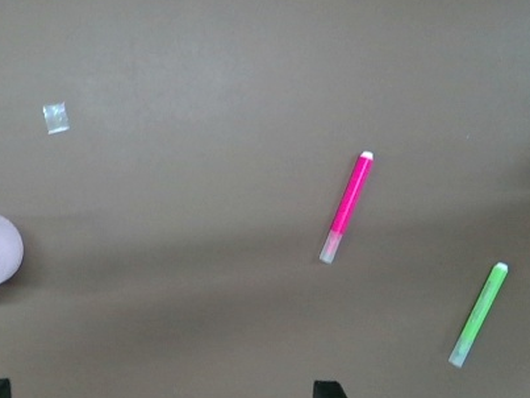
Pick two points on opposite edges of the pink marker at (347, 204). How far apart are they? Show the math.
Real size ≈ 13.1 cm
Edge pixels: (325, 261), (368, 152)
Size in the image = sqrt((368 - 325)^2 + (261 - 152)^2) = 117 px
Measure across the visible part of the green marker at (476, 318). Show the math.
Real size ≈ 13.2 cm
Edge pixels: (454, 364), (503, 263)
Size in the image = sqrt((503 - 454)^2 + (364 - 263)^2) = 112 px
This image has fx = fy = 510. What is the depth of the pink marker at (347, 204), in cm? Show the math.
Depth = focal length * real size / size in the image = 510 * 13.1 / 117 = 57.1 cm
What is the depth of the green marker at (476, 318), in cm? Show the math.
Depth = focal length * real size / size in the image = 510 * 13.2 / 112 = 60.1 cm
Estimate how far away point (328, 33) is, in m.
0.559
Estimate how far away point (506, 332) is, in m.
0.606
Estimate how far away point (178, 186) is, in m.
0.568
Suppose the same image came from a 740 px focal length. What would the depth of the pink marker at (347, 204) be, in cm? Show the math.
Depth = focal length * real size / size in the image = 740 * 13.1 / 117 = 82.9 cm
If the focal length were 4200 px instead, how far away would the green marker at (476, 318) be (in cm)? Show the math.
Depth = focal length * real size / size in the image = 4200 * 13.2 / 112 = 495.0 cm
